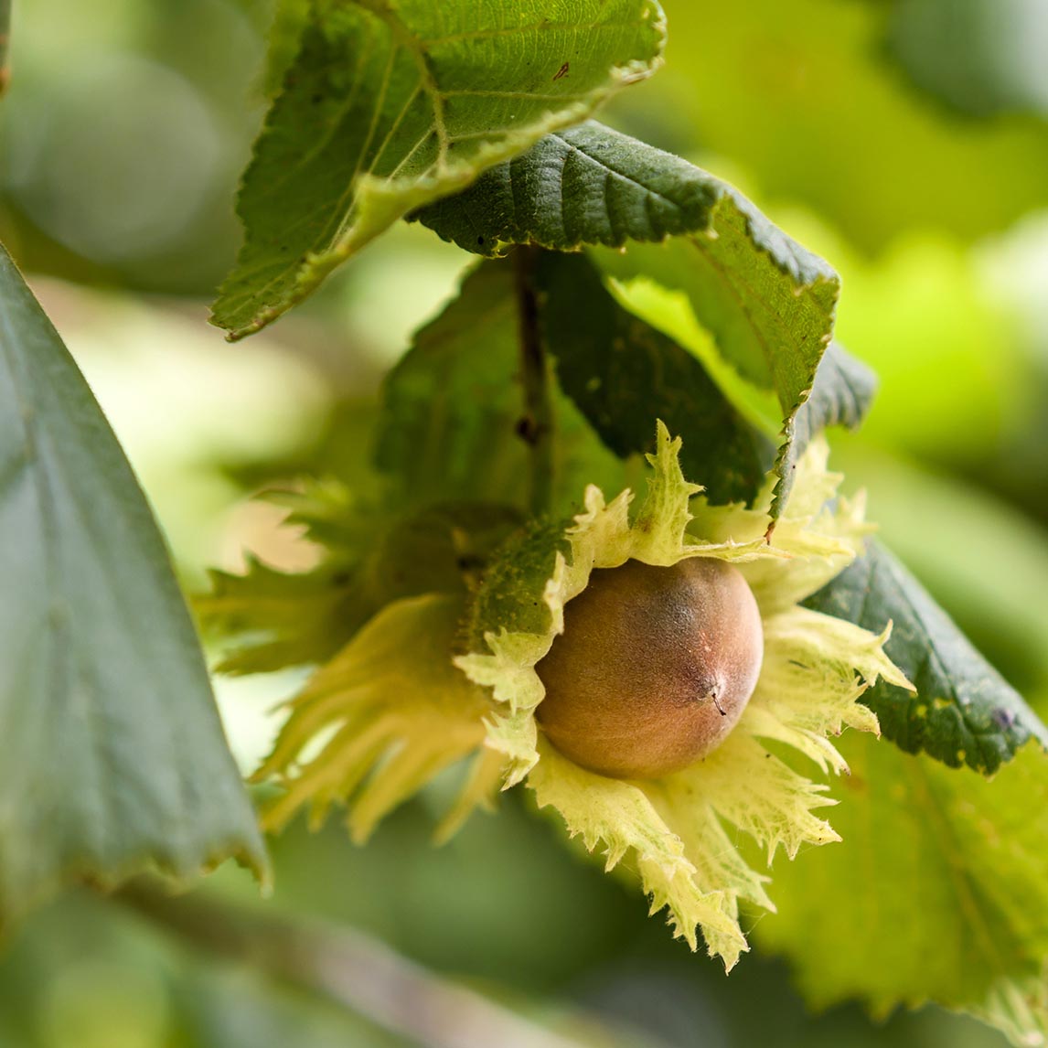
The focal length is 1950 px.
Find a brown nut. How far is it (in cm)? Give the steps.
Pixel: (651, 668)
Endpoints: (561, 752), (743, 578)
Span in the image = sqrt((743 - 561)^2 + (752 - 578)^2) = 252 px
Real span: about 1.8 cm
Depth = focal length * real span / span in the image = 1950 * 1.8 / 252 = 13.9 cm
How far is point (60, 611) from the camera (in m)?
0.117
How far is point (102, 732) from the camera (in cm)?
11.5
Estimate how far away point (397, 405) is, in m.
0.175
